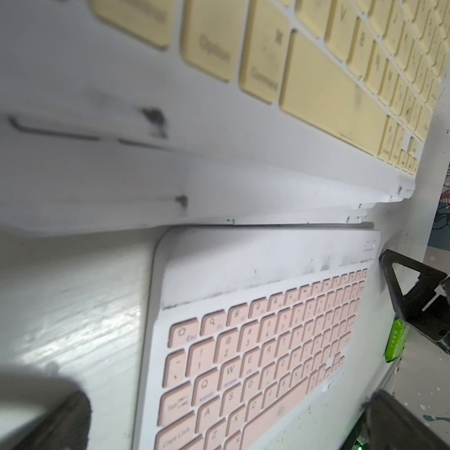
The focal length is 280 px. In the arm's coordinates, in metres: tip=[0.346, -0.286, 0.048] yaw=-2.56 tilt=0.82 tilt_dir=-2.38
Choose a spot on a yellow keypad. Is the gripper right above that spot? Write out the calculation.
Yellow keypad: pixel (266, 29)
Going straight down, the gripper lands at: (170, 356)
Offset right in the picture ≈ 0.013 m
Offset up in the picture ≈ 0.102 m
Picture right, in the arm's axes = (cos(yaw), sin(yaw)) = (cos(-2.56), sin(-2.56)) = (-0.836, -0.549)
Picture up, in the arm's axes = (-sin(yaw), cos(yaw)) = (0.549, -0.836)
Move = offset right · picture right + offset up · picture up = 0.013 · (-0.836, -0.549) + 0.102 · (0.549, -0.836) = (0.045, -0.092) m
Goal = tip + move = (0.346, -0.286) + (0.045, -0.092) = (0.391, -0.378) m
Distance to move = √(0.045² + (-0.092)²) = 0.102 m
Lined up (within 0.02 m)? 0.102 ≥ 0.02, so no
